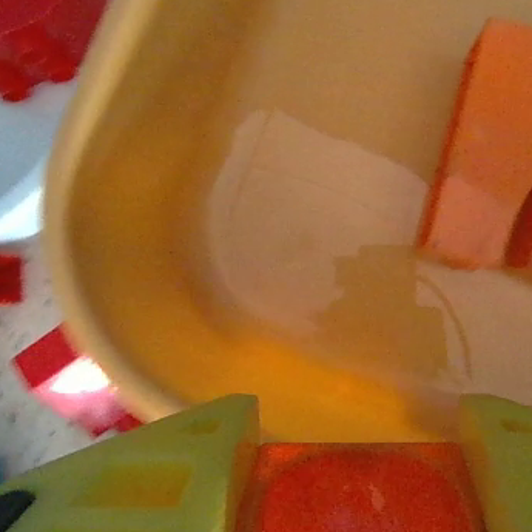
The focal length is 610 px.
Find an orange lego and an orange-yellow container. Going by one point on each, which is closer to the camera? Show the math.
Orange lego: at (356, 512), depth ≈ 6.7 cm
Orange-yellow container: at (148, 57), depth ≈ 13.7 cm
Depths: 6.7 < 13.7
Closer to the camera: orange lego
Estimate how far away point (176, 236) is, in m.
0.173
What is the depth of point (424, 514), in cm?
6.7
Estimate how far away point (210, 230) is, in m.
0.183
